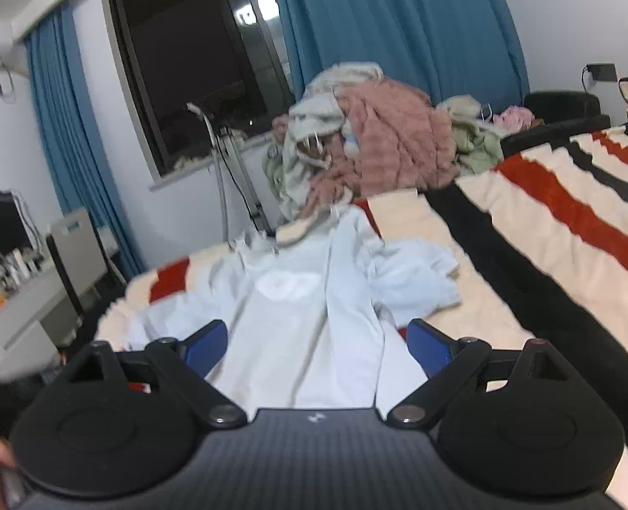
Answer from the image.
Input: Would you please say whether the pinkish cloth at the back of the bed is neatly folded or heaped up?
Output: It is heaped up in a pile with other fabrics.
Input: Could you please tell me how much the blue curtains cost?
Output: Sorry, the photo can't show that.
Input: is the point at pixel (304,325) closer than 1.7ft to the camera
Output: yes
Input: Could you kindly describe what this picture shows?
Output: A black two-jawed gripper with blue pads faces a pale garment spread on a striped bed cover, with a heap of clothes, a window and blue curtains behind it.
